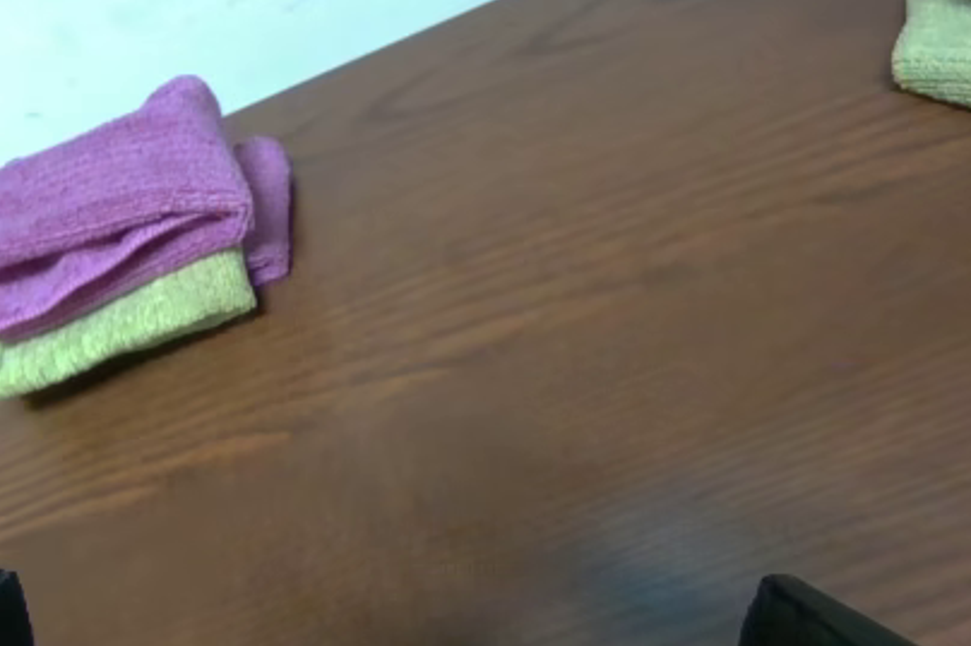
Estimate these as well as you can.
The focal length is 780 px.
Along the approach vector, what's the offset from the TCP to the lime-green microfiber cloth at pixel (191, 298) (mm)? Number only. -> 275
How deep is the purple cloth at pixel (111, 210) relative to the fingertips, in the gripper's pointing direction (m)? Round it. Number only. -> 0.27
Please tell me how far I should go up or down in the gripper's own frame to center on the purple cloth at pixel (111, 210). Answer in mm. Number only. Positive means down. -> +33
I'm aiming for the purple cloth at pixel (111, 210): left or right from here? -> left
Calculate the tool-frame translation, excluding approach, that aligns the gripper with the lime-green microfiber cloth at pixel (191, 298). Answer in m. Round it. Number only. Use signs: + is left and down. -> +0.09, +0.08
